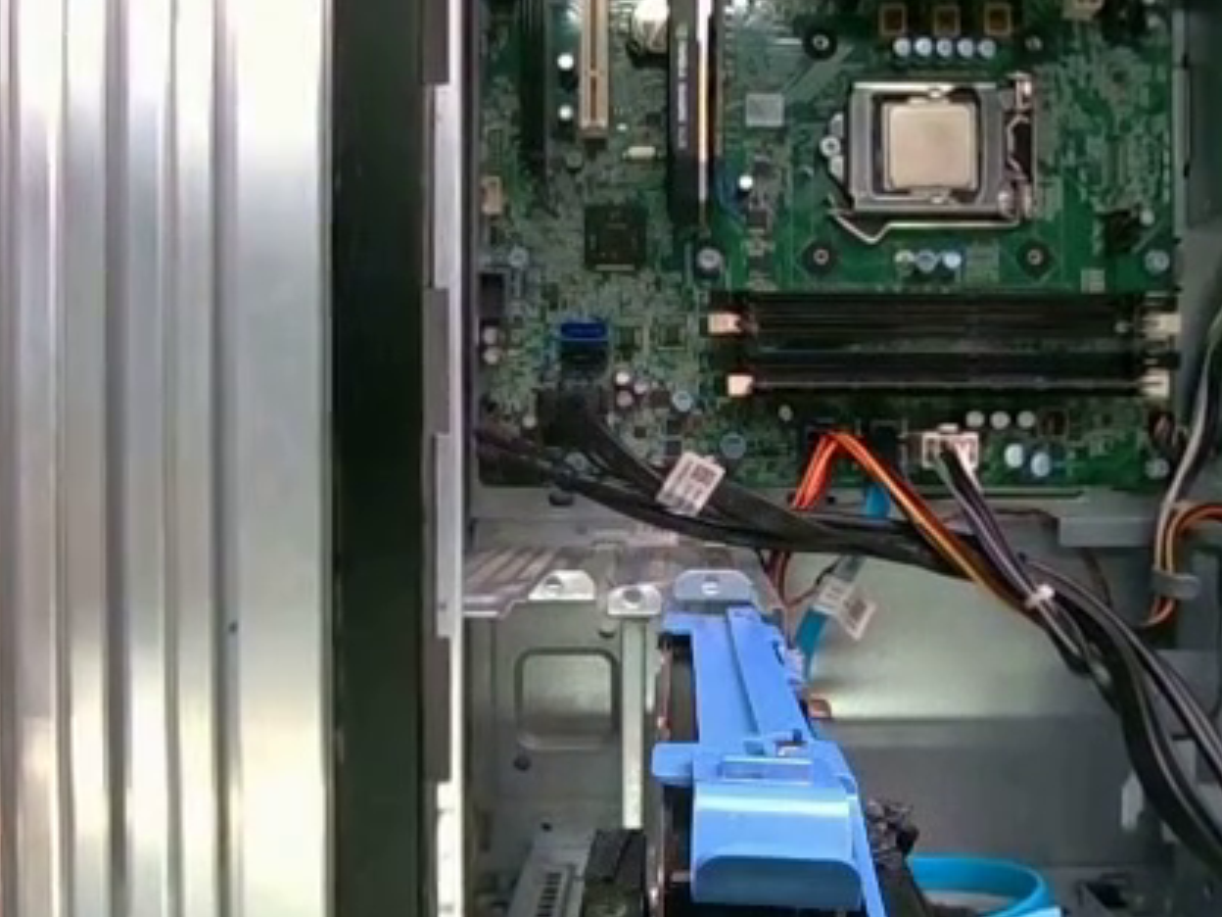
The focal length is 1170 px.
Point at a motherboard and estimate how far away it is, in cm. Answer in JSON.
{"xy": [826, 130], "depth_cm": 40.3}
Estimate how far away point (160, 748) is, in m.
0.42
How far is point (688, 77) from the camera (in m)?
0.33
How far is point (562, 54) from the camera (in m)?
0.40
